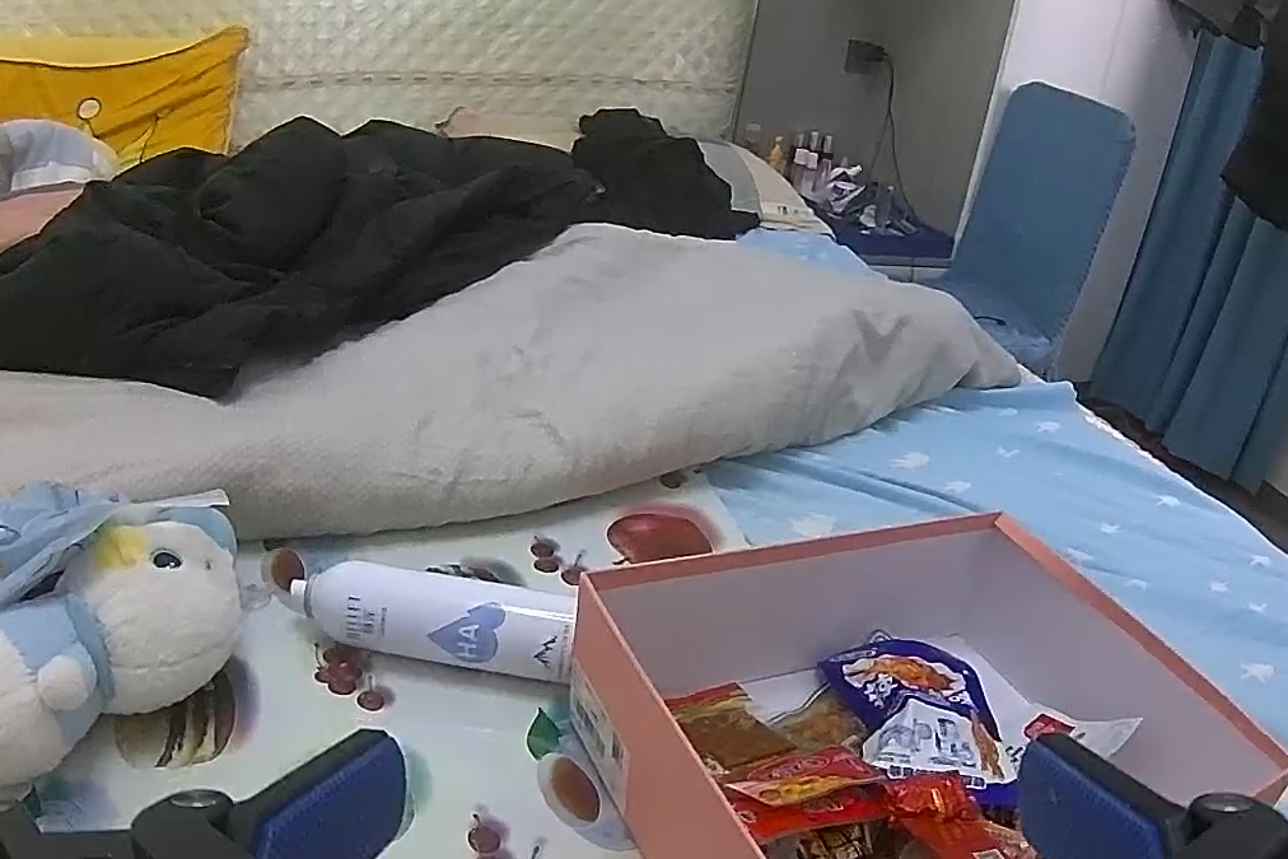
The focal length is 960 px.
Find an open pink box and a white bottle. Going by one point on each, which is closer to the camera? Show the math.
Open pink box: pixel (638, 751), depth ≈ 50.4 cm
White bottle: pixel (437, 624), depth ≈ 60.3 cm
Depths: 50.4 < 60.3
Closer to the camera: open pink box
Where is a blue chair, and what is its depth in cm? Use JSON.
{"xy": [1048, 218], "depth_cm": 192.2}
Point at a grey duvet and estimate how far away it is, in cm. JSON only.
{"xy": [462, 407], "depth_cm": 78.7}
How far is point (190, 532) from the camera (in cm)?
55.5
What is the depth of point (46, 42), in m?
1.324
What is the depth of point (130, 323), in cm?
72.6
